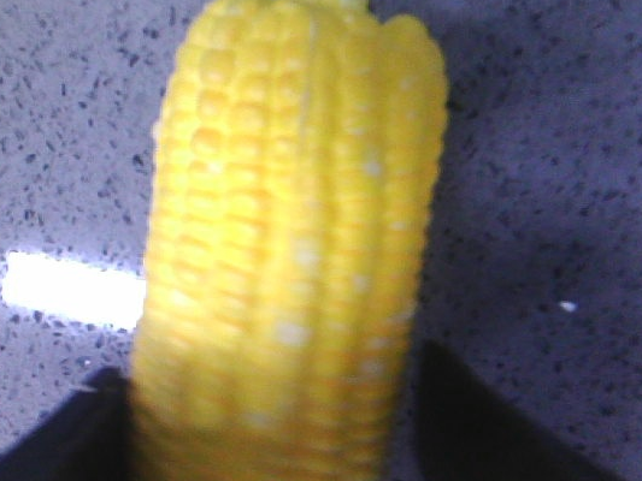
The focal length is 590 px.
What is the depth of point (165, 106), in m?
0.11
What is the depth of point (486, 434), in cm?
9.2
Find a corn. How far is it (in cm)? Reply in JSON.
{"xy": [295, 248], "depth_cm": 9.3}
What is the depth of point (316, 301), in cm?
9.6
